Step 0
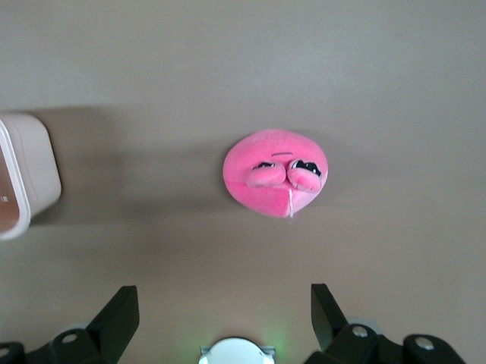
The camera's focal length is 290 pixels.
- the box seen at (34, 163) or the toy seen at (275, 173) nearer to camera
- The toy
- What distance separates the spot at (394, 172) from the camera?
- 0.593 meters
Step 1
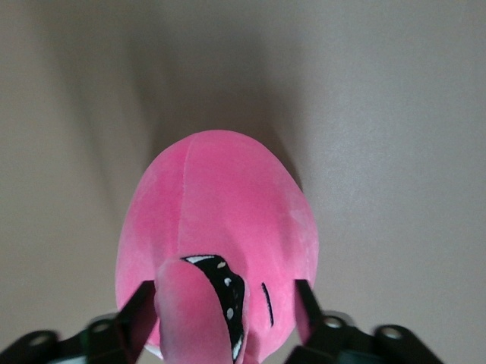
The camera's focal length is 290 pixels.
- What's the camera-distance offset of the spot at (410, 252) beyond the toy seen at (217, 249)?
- 0.123 meters
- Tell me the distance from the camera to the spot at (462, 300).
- 0.279 meters
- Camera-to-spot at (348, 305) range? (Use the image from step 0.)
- 0.683 meters
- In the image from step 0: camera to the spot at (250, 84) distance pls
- 0.562 meters
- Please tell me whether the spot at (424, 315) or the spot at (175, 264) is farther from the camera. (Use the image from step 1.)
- The spot at (424, 315)
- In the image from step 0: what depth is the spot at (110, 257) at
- 0.683 meters
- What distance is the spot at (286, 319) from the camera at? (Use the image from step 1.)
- 0.184 meters
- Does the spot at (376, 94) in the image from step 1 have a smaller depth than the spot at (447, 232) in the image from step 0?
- Yes
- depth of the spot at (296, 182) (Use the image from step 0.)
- 0.425 meters
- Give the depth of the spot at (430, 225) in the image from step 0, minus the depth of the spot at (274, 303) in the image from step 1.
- 0.446 meters
